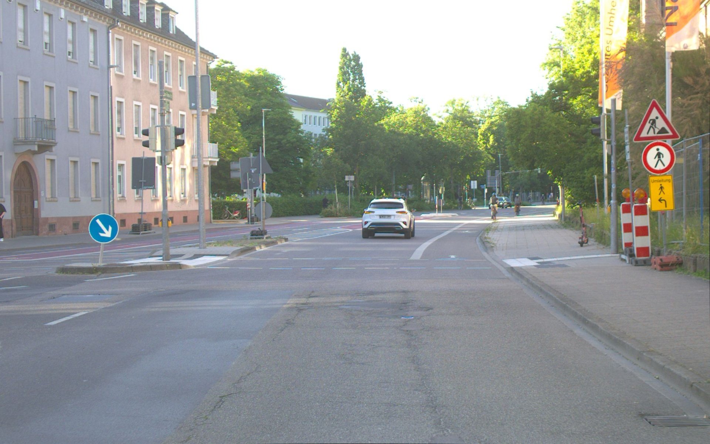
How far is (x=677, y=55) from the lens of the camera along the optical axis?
91.0 ft

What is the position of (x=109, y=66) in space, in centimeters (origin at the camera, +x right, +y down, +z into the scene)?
(-1260, -781, 6576)

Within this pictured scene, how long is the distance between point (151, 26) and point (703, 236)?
176 ft

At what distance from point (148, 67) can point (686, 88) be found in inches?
1934

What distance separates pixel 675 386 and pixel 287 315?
6.94m

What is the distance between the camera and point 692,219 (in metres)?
22.8

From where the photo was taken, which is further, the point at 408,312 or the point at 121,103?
the point at 121,103

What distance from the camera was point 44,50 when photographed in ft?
190

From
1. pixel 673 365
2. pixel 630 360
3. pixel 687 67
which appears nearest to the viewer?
pixel 673 365

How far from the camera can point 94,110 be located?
63.5 m

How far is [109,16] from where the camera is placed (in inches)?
2584

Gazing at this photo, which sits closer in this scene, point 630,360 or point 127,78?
point 630,360

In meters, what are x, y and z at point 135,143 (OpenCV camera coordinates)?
(-11.91, -4.03, 69.63)

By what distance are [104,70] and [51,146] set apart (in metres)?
8.74

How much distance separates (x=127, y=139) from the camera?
224ft

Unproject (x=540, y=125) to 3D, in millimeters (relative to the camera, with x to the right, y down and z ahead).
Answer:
(7692, -3725, 51898)

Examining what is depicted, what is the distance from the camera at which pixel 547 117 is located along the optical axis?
52.2m

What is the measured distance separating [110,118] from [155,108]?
7.33 meters

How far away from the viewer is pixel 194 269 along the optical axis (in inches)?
1011

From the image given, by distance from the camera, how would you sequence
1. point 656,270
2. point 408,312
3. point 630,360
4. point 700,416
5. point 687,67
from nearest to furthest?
point 700,416 < point 630,360 < point 408,312 < point 656,270 < point 687,67

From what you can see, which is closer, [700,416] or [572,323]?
[700,416]

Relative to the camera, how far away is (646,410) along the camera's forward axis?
937cm

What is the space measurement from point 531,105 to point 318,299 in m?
34.6
